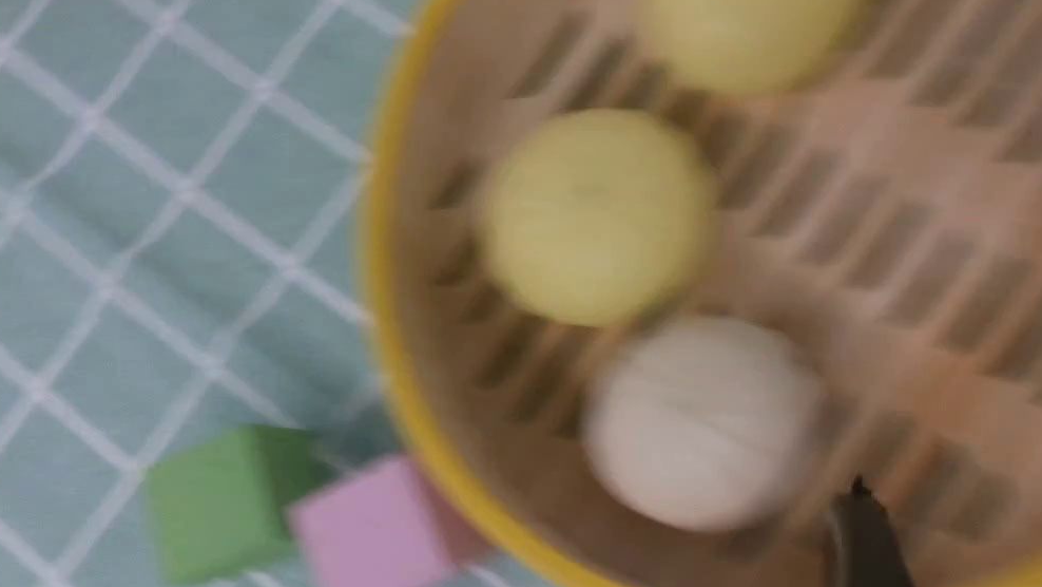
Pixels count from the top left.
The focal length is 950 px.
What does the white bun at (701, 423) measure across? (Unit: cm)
6
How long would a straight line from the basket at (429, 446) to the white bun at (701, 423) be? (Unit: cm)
7
